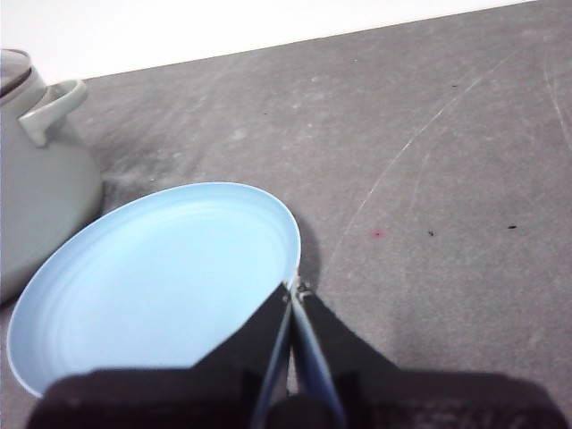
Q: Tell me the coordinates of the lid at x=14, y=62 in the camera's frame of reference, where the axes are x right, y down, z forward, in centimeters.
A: (-24.0, -13.1, 34.7)
